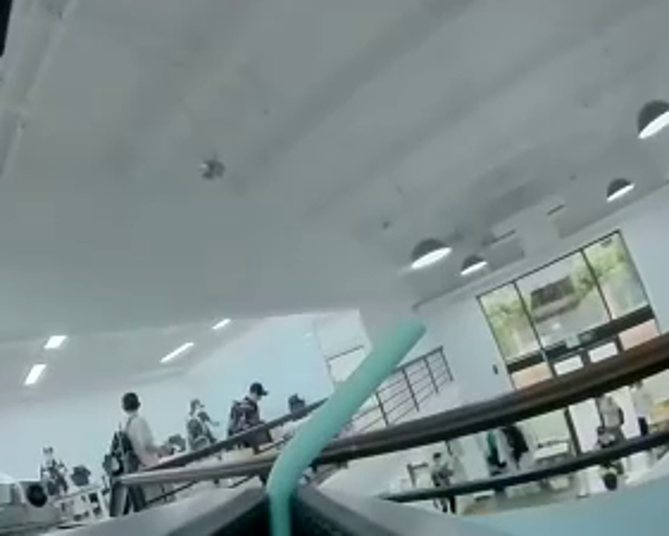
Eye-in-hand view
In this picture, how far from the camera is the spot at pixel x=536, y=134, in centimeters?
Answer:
Looks like 508.6 cm.
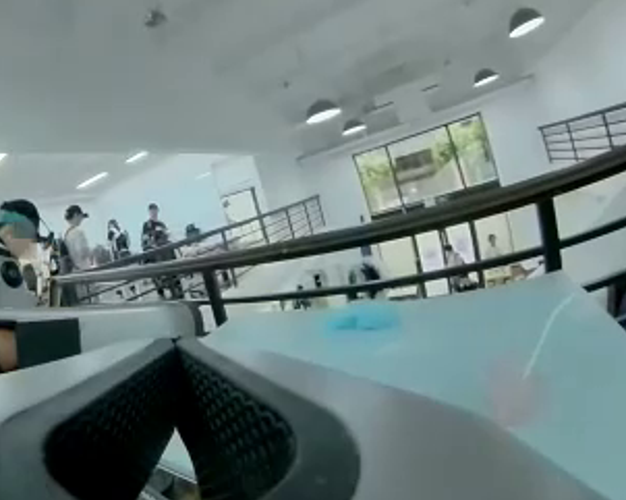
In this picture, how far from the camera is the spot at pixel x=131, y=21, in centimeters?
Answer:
Looks like 250.7 cm.
